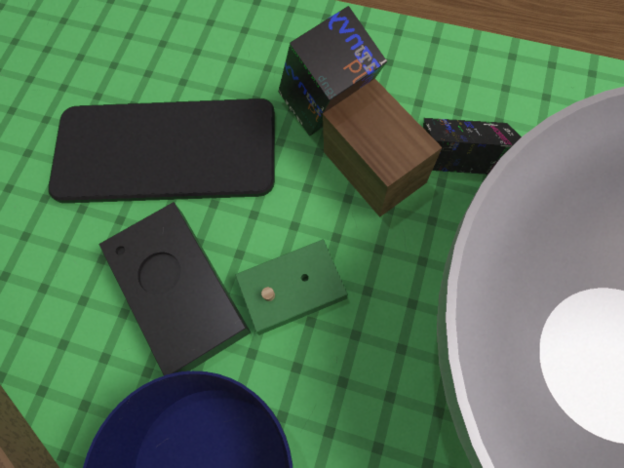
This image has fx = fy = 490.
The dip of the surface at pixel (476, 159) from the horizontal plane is 90°.
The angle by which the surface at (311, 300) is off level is 0°.
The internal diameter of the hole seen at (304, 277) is 0.2 inches.
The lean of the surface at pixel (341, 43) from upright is 71°.
